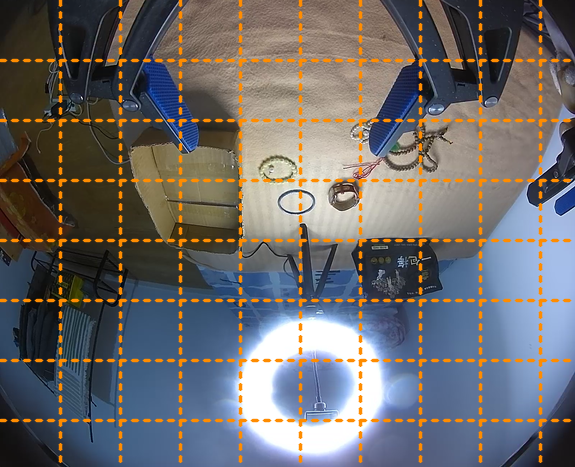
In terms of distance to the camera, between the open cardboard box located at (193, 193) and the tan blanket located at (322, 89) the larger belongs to the open cardboard box.
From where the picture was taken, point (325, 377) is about 349 millimetres away.
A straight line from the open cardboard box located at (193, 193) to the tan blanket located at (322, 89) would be 298 millimetres long.
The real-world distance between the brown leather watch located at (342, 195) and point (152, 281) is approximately 1971 millimetres.
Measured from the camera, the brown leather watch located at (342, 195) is 417 millimetres away.
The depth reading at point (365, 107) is 276 millimetres.
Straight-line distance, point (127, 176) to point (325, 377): 1018 millimetres.
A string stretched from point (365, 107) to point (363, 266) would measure 369 millimetres.
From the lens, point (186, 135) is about 95 millimetres away.
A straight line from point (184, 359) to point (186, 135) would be 1875 millimetres long.
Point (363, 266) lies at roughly 508 millimetres from the camera.
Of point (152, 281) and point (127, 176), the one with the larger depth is point (152, 281).
